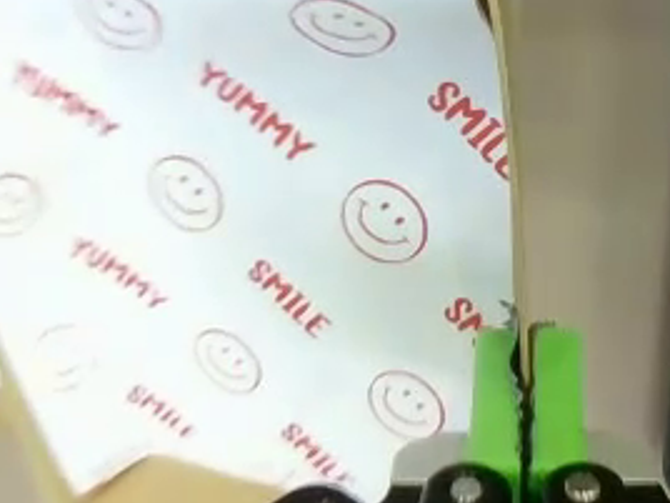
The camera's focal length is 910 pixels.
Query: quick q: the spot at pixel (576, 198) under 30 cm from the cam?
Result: No.
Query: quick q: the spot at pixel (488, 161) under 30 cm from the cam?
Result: Yes.
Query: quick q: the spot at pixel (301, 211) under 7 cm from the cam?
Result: No.
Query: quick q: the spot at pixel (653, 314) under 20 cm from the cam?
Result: No.
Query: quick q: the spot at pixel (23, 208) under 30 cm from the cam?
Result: Yes.
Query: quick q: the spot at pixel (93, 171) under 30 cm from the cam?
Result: Yes.
